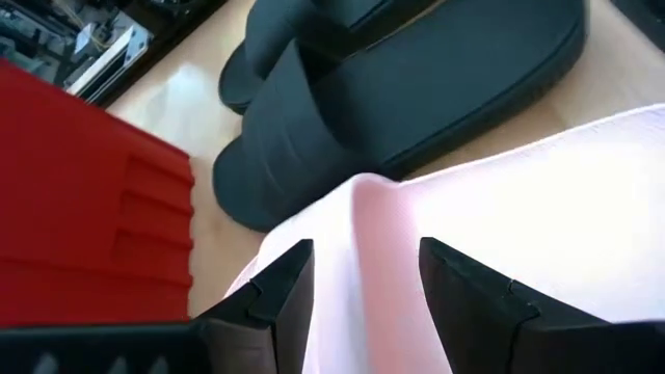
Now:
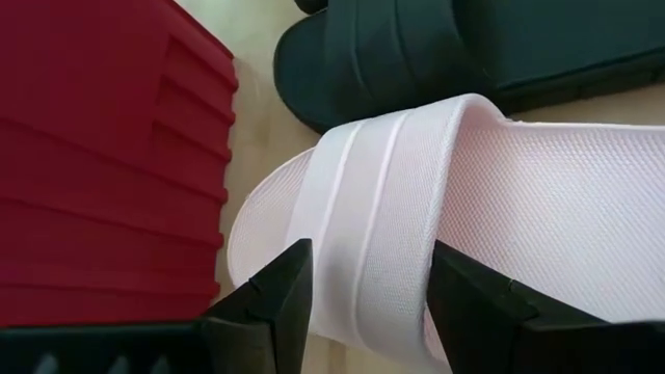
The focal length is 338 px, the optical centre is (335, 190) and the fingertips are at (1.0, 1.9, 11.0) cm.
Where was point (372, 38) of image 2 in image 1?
[276, 152]
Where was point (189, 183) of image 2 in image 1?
[155, 275]
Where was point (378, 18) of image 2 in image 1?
[276, 137]
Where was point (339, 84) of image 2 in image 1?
[263, 191]
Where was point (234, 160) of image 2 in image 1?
[196, 247]
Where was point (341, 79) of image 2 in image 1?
[263, 187]
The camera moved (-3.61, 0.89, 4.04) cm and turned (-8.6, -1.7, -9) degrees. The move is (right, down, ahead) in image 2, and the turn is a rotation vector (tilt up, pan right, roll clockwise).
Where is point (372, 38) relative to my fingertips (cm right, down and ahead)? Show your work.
Same point in image 1: (276, 152)
Lens distortion: small
Corrected for the turn = (276, 152) rotated by (8.6, 1.7, 9) degrees = (295, 92)
Parallax in x = 295 - 372 = -77 px
Pixels from centre = 295 - 335 = -40 px
Depth = (focal length · move right - pixels from centre · move ahead) / parallax = (338 · (-3.61) - (-40) · 4.04) / (-77) = (-1220.18 - (-161.6)) / (-77) = -1058.58 / (-77) = 13.7 cm
Right of the camera = (x - centre x) · depth / focal length = (372 - 335) · 13.7 / 338 = 1.5 cm
Down from the camera = (y - centre y) · depth / focal length = (38 - 190) · 13.7 / 338 = -6.2 cm
Offset = (right, down, depth) - fingertips = (1.5, -6.2, 13.7) - (1.0, 1.9, 11.0) = (0.5, -8.1, 2.7) cm
Would the fingertips close on that exact spot? no
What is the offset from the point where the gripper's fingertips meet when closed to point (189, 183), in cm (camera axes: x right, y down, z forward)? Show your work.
Same point in image 1: (155, 275)
Lens distortion: small
Corrected for the turn = (155, 275) rotated by (8.6, 1.7, 9) degrees = (164, 195)
Parallax in x = 164 - 189 = -25 px
Pixels from centre = 164 - 335 = -171 px
Depth = (focal length · move right - pixels from centre · move ahead) / parallax = (338 · (-3.61) - (-171) · 4.04) / (-25) = (-1220.18 - (-690.84)) / (-25) = -529.34 / (-25) = 21.2 cm
Right of the camera = (x - centre x) · depth / focal length = (189 - 335) · 21.2 / 338 = -9.2 cm
Down from the camera = (y - centre y) · depth / focal length = (183 - 190) · 21.2 / 338 = -0.4 cm
Offset = (right, down, depth) - fingertips = (-9.2, -0.4, 21.2) - (1.0, 1.9, 11.0) = (-10.2, -2.3, 10.2) cm
Would the fingertips close on that exact spot? no
